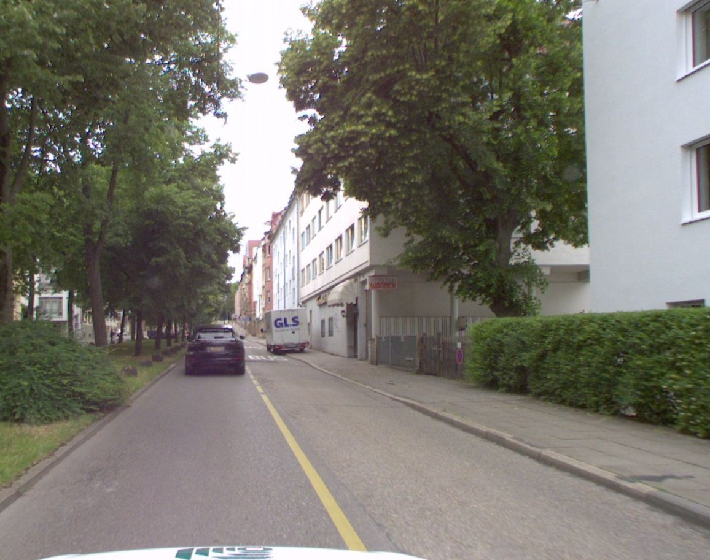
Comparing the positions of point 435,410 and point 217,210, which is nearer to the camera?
point 435,410

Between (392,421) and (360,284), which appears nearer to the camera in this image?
(392,421)

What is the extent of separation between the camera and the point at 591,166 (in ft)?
55.1

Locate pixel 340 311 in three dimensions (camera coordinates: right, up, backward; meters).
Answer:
(-0.98, -1.72, -32.51)

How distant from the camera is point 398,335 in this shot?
2675 centimetres

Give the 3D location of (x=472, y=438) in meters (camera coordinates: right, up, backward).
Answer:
(1.58, -2.24, -8.94)

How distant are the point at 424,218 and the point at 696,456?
12.7 m

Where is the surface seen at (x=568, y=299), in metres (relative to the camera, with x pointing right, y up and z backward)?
(9.38, -1.01, -30.48)

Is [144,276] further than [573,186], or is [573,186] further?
[144,276]

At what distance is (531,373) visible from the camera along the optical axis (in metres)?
13.3

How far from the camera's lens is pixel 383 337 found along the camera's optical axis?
87.3ft

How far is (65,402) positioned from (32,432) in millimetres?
1563

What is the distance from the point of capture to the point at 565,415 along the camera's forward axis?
34.7ft

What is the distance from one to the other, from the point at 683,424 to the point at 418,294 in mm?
19840

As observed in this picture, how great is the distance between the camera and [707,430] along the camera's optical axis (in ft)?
29.1

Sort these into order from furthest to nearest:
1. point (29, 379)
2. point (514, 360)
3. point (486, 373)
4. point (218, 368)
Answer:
1. point (218, 368)
2. point (486, 373)
3. point (514, 360)
4. point (29, 379)

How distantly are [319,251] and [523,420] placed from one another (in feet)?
96.3

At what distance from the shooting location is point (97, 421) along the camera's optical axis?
833 centimetres

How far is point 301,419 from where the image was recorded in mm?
9687

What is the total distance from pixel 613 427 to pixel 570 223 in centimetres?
1430

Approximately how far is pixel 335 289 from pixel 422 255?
37.7 ft

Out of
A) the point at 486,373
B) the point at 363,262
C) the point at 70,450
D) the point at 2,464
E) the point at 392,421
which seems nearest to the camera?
the point at 2,464

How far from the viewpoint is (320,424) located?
9.37 meters
